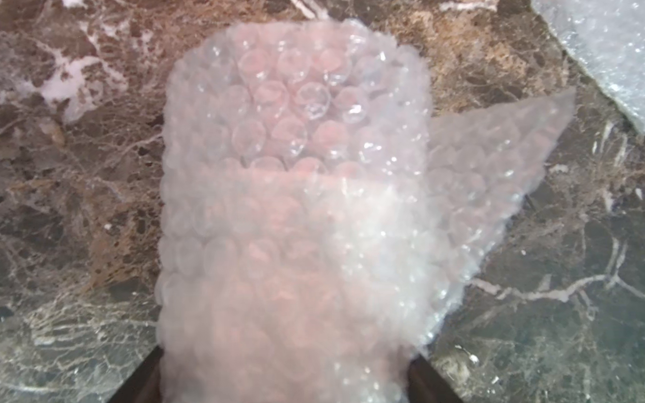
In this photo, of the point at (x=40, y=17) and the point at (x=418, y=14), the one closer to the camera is the point at (x=40, y=17).
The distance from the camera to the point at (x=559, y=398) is 22.4 cm.
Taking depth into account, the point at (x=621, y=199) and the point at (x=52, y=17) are 34.9 cm apart.
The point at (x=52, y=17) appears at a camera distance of 11.7 cm.
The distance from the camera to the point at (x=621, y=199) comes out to 24.5 cm.
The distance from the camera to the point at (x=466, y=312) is 19.8 cm.
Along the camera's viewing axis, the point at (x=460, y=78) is 19.5 cm out.
